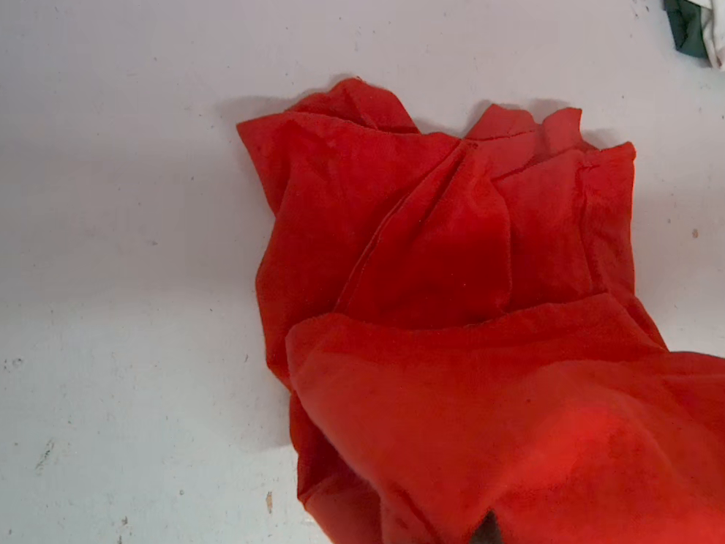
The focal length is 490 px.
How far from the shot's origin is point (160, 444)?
10.69 inches

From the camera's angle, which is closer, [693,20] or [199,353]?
[199,353]

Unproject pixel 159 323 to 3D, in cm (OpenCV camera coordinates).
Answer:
(-10.4, 2.5, 28.3)

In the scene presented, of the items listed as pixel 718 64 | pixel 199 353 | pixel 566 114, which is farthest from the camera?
pixel 718 64

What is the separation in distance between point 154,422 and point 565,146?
29.9 centimetres

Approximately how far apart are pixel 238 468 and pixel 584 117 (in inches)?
12.91

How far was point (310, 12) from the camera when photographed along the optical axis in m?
0.34

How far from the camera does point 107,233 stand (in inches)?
11.38

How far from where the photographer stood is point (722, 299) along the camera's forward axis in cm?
34.8

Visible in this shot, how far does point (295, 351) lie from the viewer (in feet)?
0.83

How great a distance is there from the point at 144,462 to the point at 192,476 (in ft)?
0.08

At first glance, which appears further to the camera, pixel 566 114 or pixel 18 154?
pixel 566 114

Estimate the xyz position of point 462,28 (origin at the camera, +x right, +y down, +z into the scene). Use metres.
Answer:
(0.077, -0.170, 0.357)

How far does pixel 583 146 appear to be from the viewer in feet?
1.11

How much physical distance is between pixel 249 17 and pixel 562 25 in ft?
0.79

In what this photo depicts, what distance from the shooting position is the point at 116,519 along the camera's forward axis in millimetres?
262

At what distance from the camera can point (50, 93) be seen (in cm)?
29.9

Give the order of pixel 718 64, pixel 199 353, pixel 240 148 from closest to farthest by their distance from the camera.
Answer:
1. pixel 199 353
2. pixel 240 148
3. pixel 718 64

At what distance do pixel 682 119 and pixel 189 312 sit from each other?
15.73 inches

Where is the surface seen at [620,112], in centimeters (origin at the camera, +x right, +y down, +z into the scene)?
(21.0, -12.1, 36.7)

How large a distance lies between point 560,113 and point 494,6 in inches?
3.83

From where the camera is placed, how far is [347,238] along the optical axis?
291 millimetres

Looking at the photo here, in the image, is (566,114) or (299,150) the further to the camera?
(566,114)
